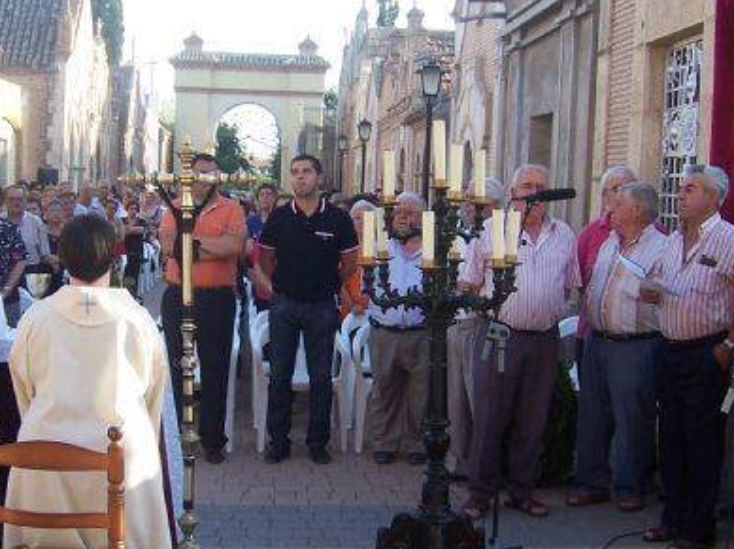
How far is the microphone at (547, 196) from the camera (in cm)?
641.0
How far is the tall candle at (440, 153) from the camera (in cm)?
570.3
